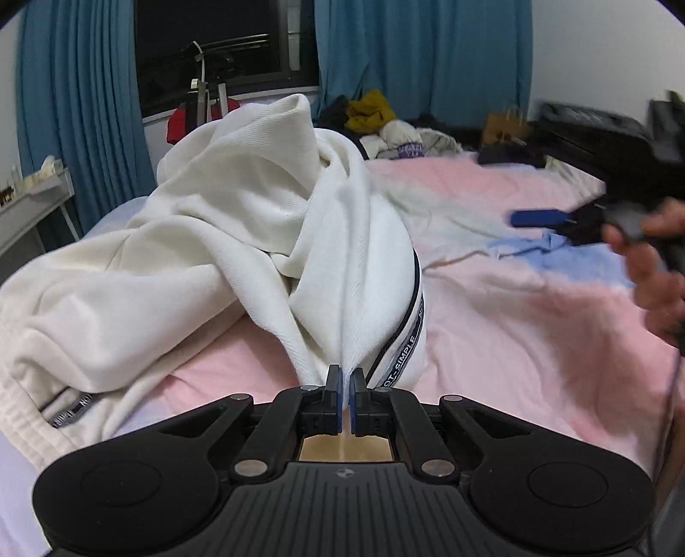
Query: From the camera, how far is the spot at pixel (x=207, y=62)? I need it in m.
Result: 0.96
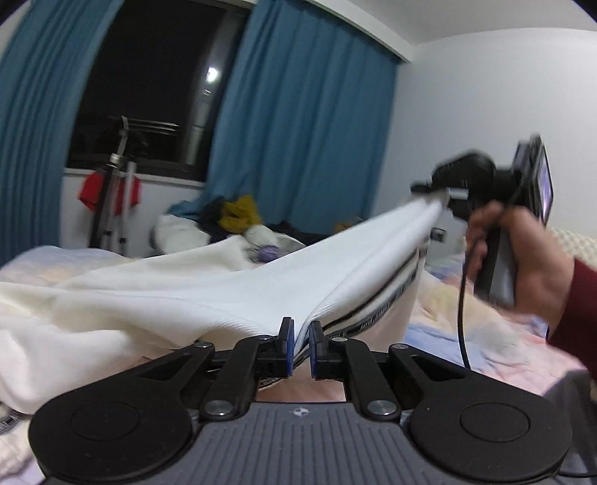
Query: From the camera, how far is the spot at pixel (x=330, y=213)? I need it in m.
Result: 2.12
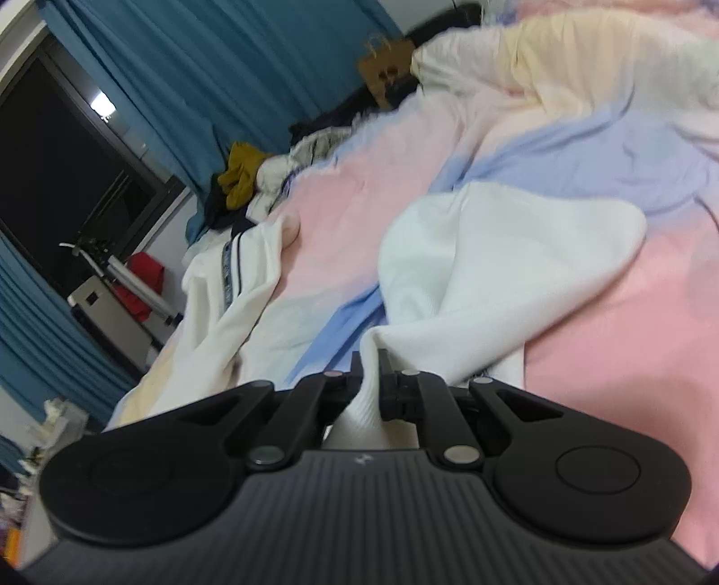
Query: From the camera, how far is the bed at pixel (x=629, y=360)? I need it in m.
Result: 0.14
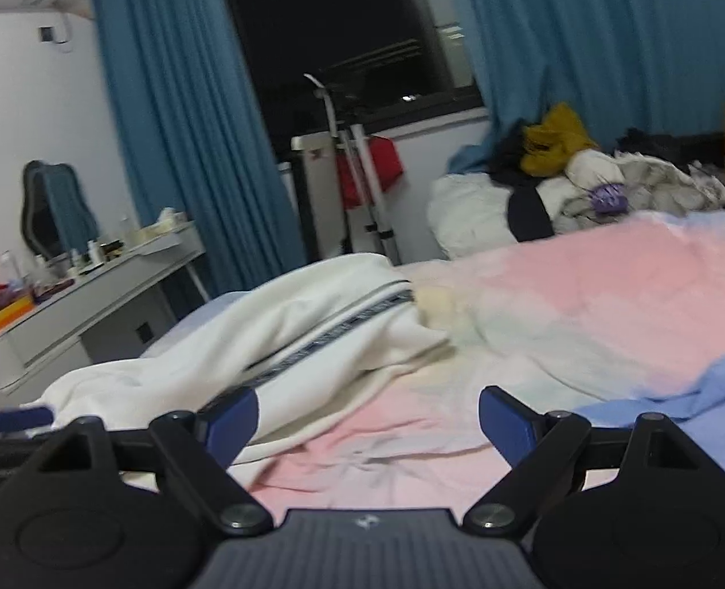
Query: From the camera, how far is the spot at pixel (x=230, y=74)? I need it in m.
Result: 1.64
